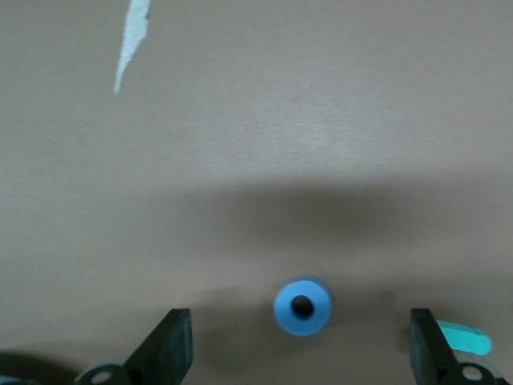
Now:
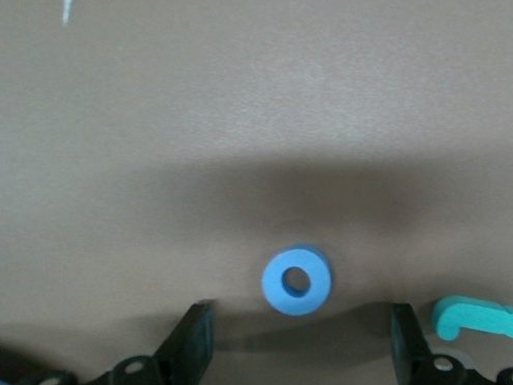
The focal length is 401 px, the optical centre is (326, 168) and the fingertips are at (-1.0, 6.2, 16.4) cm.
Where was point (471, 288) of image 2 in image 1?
[446, 313]
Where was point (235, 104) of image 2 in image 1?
[251, 146]
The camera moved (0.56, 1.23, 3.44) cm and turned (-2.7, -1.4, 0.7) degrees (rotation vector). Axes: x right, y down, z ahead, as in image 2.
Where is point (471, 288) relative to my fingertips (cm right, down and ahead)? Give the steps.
In image 1: (446, 313)
Lens distortion: small
With the camera's turn undone = (446, 313) rotated by (2.7, 1.4, -0.7) degrees = (456, 291)
Shift in x = 456 - 471 = -15 px
Pixels from centre = 456 - 326 = 130 px
Depth = (focal length * move right - pixels from centre * move ahead) / shift = (401 * 0.56 - 130 * 3.44) / (-15) = (224.56 - 447.2) / (-15) = -222.64 / (-15) = 14.8 cm
Right of the camera = (x - centre x) * depth / focal length = (471 - 326) * 14.8 / 401 = 5.4 cm
Down from the camera = (y - centre y) * depth / focal length = (288 - 168) * 14.8 / 401 = 4.4 cm
From the fingertips = (right, down, depth) - fingertips = (5.4, 4.4, 14.8) - (-1.0, 6.2, 16.4) = (6.4, -1.8, -1.6) cm
Between the fingers? no
